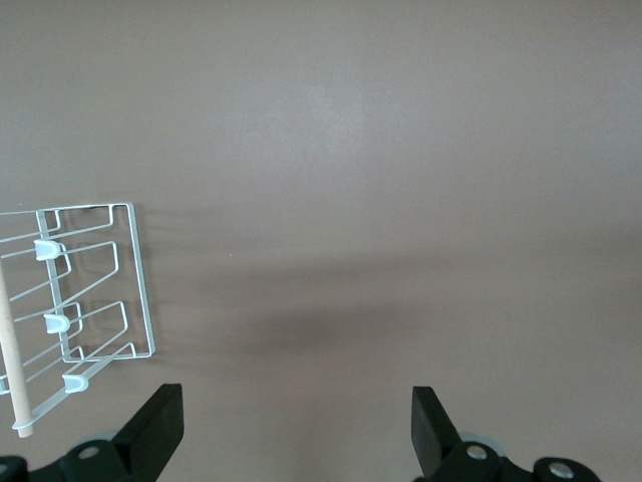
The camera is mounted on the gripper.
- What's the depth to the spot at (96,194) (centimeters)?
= 54.6
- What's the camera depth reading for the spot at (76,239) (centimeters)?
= 55.4
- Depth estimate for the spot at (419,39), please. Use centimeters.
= 50.9
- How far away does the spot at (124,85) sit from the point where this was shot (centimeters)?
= 52.2
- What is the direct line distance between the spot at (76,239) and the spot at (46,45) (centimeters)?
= 26.1
